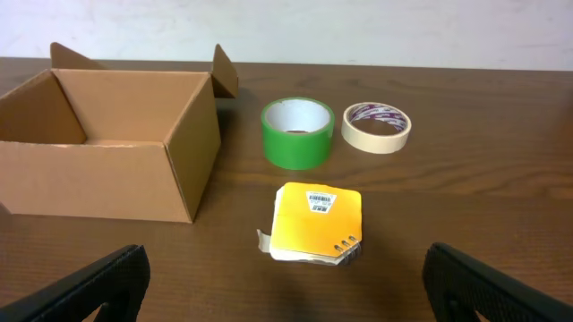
Looking at the image, the notepad is positioned relative to the white tape roll near (379,144) in this vertical direction: down.
camera-frame move from the white tape roll near (379,144) to the green roll near (297,117): 10.2 centimetres left, 3.8 centimetres up and 2.8 centimetres forward
